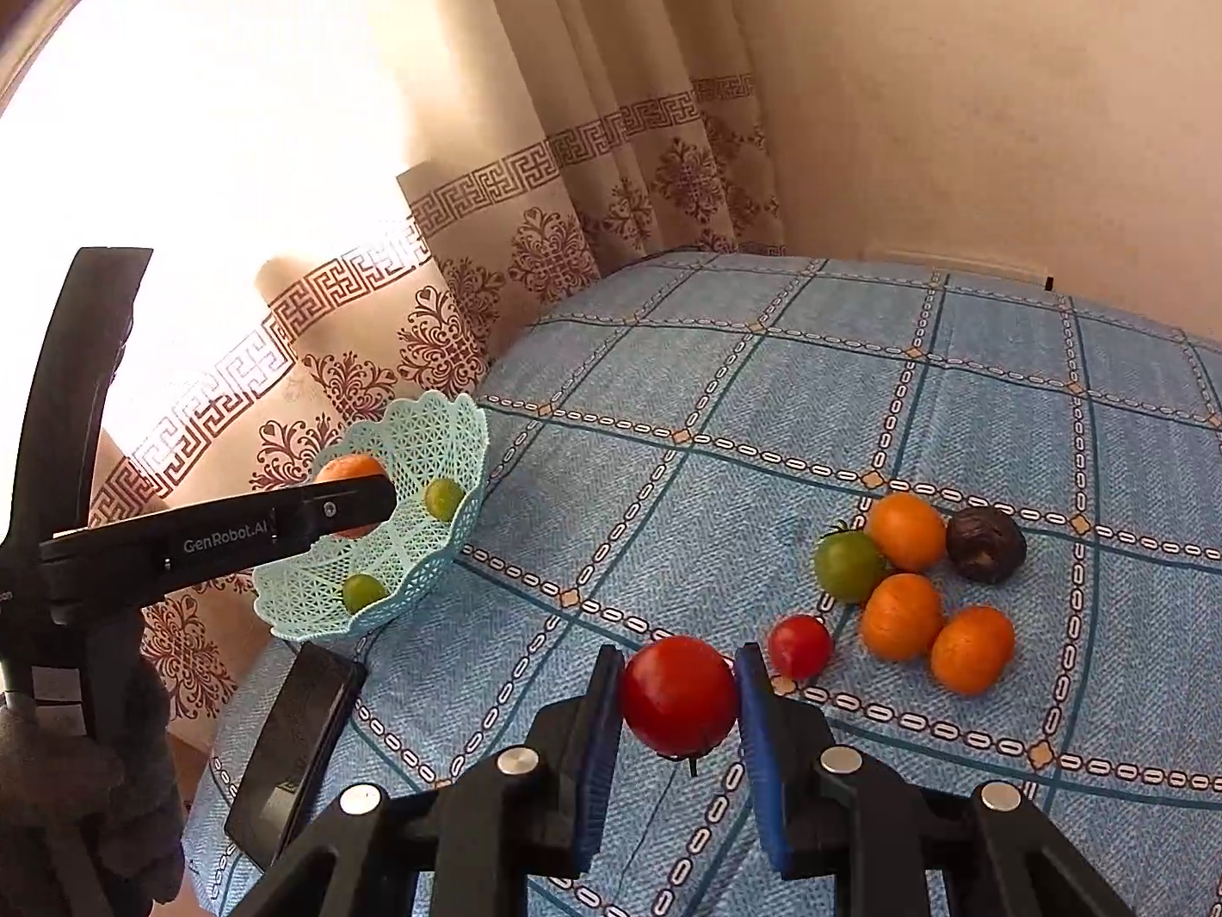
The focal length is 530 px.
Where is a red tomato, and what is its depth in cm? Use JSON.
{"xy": [676, 685], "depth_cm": 10.8}
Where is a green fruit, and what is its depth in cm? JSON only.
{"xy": [848, 565], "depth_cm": 23.3}
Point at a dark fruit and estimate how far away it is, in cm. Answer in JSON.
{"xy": [987, 549], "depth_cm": 21.8}
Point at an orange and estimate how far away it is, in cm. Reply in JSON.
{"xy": [901, 619], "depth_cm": 20.5}
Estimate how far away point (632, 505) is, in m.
0.322
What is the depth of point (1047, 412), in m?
0.281
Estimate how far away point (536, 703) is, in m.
0.249
